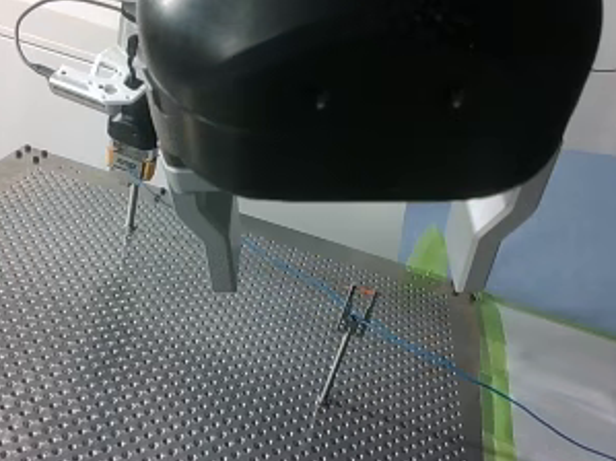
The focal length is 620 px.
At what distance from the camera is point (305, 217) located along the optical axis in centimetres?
157.8

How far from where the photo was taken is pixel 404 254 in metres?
1.301

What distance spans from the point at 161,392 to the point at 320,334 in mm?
247

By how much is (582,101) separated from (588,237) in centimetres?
41.7

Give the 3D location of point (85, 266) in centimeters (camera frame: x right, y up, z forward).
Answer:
(-29.9, -4.8, 83.5)

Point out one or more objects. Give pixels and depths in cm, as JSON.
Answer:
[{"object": "clip post", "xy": [345, 338], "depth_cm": 69.1}, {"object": "bench", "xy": [9, 350], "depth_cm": 67.0}]

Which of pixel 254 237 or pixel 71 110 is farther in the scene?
pixel 71 110

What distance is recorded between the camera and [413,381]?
812 mm

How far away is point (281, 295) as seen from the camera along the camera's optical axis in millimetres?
903

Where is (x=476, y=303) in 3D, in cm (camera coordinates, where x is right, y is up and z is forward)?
(28.0, -12.2, 103.9)

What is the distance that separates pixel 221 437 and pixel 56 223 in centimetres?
44.1

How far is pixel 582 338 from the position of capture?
1044mm

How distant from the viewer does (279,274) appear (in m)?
0.950

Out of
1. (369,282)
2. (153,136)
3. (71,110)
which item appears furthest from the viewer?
(71,110)

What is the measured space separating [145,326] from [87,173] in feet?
1.338

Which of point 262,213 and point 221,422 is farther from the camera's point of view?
point 262,213

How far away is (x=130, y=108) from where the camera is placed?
779mm

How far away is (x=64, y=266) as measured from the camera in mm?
824
